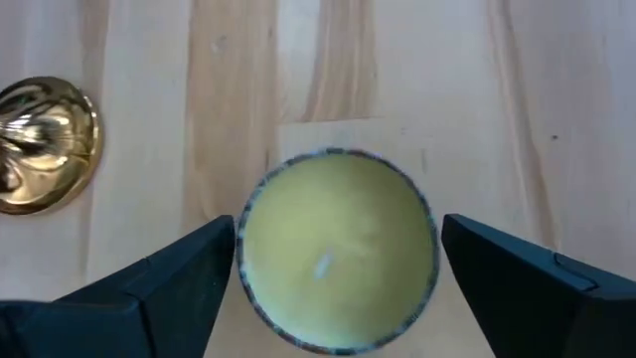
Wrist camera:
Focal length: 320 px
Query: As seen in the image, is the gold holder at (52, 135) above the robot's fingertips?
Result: yes
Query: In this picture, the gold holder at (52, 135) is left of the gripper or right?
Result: left
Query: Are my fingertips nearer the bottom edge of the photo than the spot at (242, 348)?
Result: no
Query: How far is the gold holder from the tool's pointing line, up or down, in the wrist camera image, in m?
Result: up 0.023 metres
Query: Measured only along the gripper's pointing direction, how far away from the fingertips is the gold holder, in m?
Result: 0.042 metres
